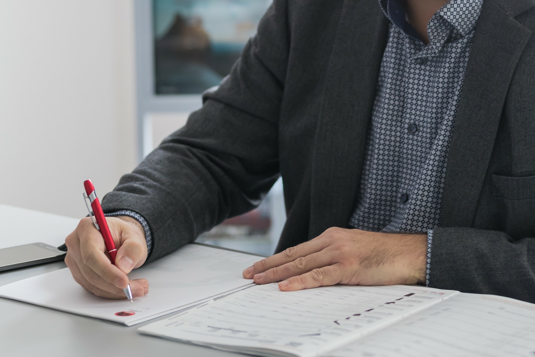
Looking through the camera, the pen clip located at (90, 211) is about 81.4 cm away.
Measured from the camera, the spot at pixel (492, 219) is 94.3 cm away.
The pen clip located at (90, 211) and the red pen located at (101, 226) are 2.6 cm apart.
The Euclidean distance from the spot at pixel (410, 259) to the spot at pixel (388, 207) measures 23.7 cm.
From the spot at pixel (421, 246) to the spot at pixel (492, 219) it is 14.7 cm.
